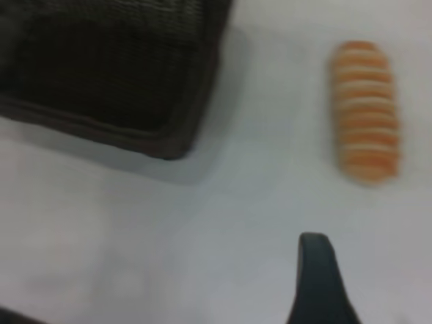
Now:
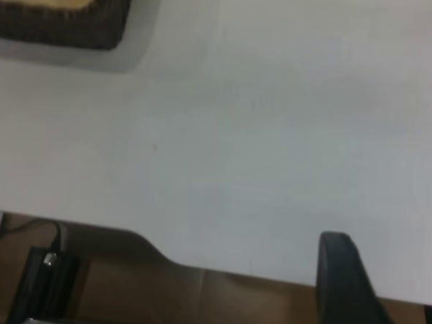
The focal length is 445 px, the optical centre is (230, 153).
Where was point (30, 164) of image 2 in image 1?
[82, 275]
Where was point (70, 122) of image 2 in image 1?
[128, 232]
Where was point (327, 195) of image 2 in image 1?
out of view
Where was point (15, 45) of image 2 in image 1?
[87, 144]
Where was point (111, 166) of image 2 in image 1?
[163, 289]
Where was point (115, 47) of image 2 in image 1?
[185, 156]
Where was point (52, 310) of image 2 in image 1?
out of view
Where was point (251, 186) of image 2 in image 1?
out of view
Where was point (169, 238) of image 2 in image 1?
out of view
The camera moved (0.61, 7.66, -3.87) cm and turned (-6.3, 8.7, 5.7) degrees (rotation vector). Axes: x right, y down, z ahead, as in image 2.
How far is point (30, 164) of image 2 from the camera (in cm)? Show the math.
Match in image 1: (82, 275)
Lens distortion: small
Corrected for the turn = (82, 275) rotated by (6.3, -8.7, -5.7) degrees = (19, 247)
Shift in y = 247 - 164 = 83 px
Pixels from centre = 247 - 153 = 94 px
Depth = (focal length * move down - pixels from centre * move ahead) / shift = (445 * 7.66 - 94 * (-3.87)) / 83 = (3408.7 - (-363.78)) / 83 = 3772.48 / 83 = 45.5 cm
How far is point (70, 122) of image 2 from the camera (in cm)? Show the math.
Match in image 1: (128, 232)
Lens distortion: small
Corrected for the turn = (128, 232) rotated by (6.3, -8.7, -5.7) degrees = (62, 198)
Shift in y = 198 - 122 = 76 px
Pixels from centre = 198 - 153 = 45 px
Depth = (focal length * move down - pixels from centre * move ahead) / shift = (445 * 7.66 - 45 * (-3.87)) / 76 = (3408.7 - (-174.15)) / 76 = 3582.85 / 76 = 47.1 cm
